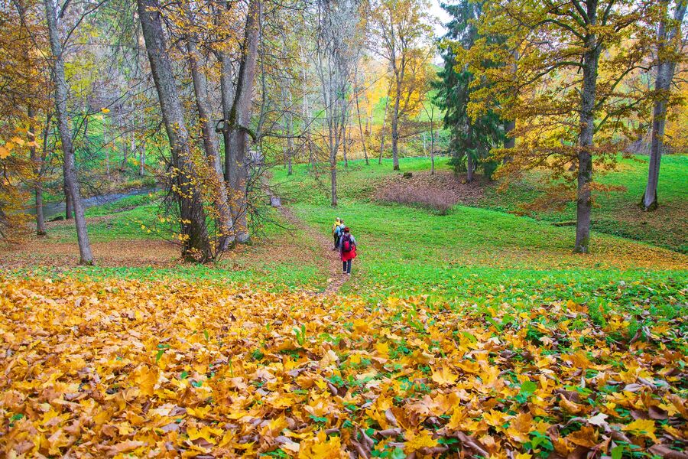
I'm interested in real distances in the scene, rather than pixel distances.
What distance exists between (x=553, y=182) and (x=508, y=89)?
1632 cm

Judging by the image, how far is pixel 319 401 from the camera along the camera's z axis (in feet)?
8.27

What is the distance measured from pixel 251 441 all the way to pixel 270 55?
13478 mm

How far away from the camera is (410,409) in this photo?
2.31 meters

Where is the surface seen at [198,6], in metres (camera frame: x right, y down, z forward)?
(-3.94, -6.03, 10.21)

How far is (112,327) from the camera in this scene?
4.14 m

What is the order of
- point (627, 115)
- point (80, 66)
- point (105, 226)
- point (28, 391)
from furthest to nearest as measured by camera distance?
point (105, 226), point (80, 66), point (627, 115), point (28, 391)

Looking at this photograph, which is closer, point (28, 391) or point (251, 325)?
point (28, 391)

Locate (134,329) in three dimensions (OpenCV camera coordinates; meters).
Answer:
(-2.32, 1.11, 4.20)

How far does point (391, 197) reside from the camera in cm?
2811

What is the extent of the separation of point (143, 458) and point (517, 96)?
1485 centimetres

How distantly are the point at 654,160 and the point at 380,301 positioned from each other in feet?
60.8

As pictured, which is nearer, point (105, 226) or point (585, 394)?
point (585, 394)

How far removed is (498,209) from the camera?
23.8 meters

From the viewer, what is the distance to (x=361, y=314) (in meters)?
5.19

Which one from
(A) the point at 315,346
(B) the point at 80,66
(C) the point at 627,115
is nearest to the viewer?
(A) the point at 315,346

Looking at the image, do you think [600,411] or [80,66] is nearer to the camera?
[600,411]

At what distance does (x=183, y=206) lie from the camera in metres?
9.80

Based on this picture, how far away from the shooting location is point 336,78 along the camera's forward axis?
24.4 m

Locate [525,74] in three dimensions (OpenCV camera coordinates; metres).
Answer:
(6.41, -5.46, 13.33)

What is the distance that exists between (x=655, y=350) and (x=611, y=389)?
3.61 feet

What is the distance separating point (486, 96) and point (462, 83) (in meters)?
14.2

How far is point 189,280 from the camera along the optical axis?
311 inches
